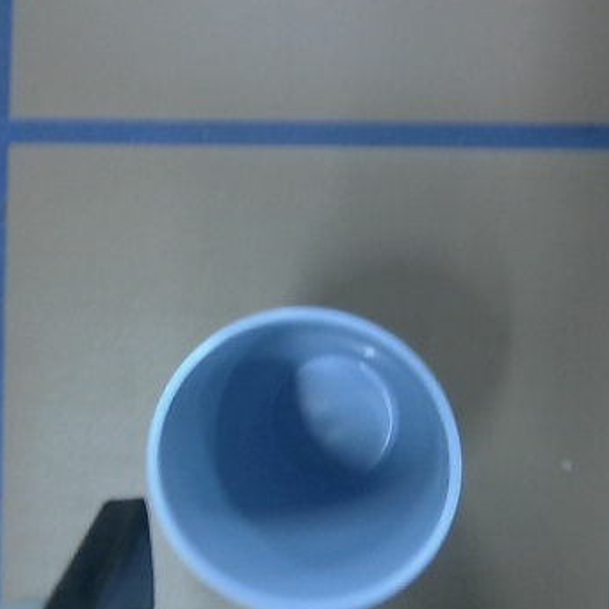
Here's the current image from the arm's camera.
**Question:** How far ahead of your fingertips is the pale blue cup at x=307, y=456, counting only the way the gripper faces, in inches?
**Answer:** Something like 5.7 in.

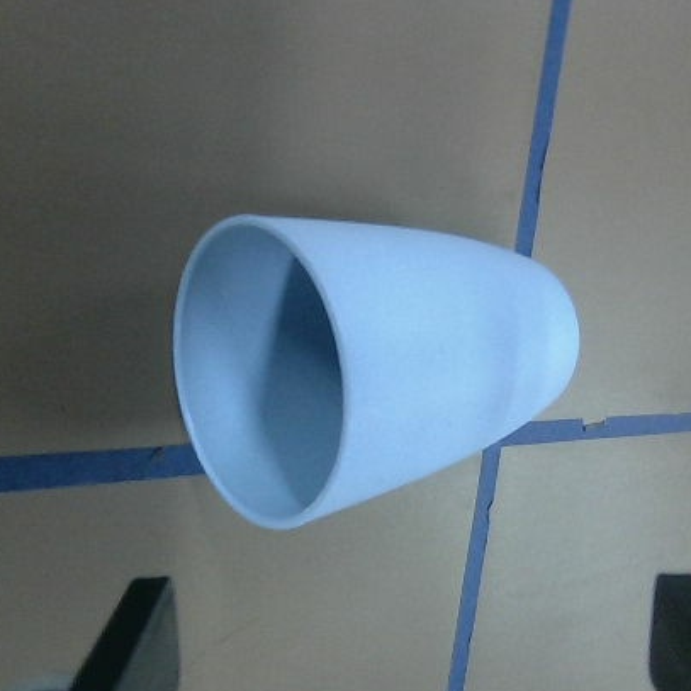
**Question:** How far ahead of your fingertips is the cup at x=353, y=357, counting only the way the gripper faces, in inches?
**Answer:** Something like 0.9 in.

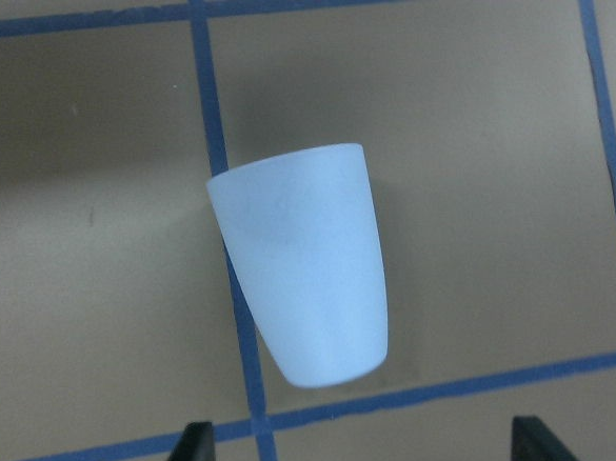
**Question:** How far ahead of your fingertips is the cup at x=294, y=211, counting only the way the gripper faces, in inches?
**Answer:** Something like 2.3 in.

